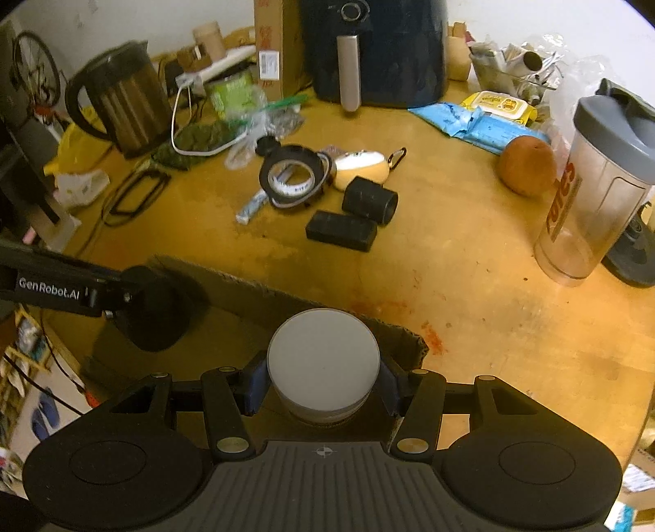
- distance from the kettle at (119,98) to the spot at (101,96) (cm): 4.6
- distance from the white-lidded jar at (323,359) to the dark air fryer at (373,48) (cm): 49.3
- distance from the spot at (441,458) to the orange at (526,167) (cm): 36.0
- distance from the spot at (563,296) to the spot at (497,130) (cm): 25.9
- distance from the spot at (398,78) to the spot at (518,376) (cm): 47.4
